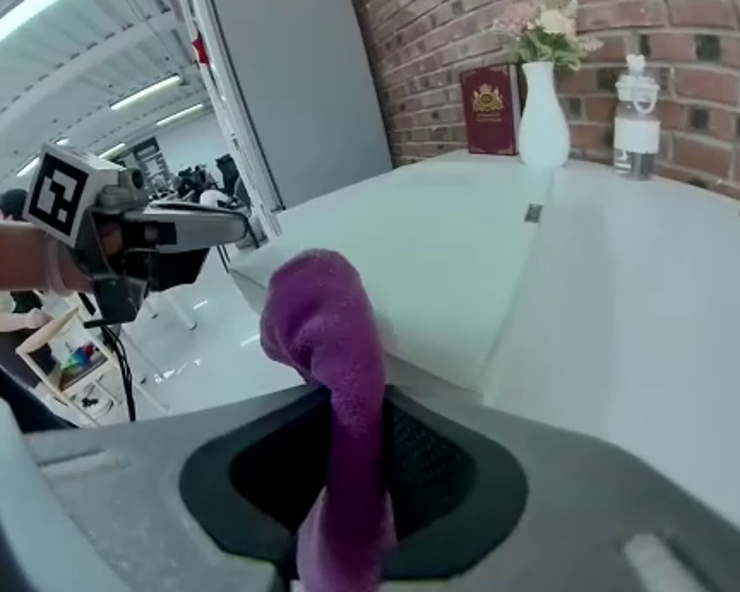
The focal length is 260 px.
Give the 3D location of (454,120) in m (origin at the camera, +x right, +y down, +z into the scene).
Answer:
(0.274, -0.541, 0.677)

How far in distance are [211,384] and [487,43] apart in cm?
178.4

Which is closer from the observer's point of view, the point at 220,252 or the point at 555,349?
the point at 555,349

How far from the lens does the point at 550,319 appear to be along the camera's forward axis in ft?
0.592

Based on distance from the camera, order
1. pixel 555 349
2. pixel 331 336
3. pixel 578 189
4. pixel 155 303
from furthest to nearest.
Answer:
pixel 155 303 → pixel 578 189 → pixel 555 349 → pixel 331 336

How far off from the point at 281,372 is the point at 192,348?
766 millimetres

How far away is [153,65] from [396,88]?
14.689 ft

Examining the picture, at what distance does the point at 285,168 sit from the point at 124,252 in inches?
31.21

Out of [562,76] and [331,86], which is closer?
[562,76]

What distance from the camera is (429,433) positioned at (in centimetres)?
7.6

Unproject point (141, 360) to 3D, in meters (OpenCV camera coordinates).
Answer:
(-1.557, 0.499, 1.422)

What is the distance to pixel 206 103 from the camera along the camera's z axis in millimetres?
3060

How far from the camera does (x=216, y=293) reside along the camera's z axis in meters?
2.014

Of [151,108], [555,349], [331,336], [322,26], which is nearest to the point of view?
[331,336]

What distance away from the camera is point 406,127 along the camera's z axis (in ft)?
2.916

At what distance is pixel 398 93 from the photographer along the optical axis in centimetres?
81.2

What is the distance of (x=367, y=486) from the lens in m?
0.095

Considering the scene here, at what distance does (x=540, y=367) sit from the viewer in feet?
0.512

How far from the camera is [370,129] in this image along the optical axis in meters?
0.890

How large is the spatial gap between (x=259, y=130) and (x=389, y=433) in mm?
959

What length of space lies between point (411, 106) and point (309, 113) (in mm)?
385

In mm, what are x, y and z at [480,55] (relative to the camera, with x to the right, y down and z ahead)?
(298, -605, 468)

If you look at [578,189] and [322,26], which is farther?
[322,26]
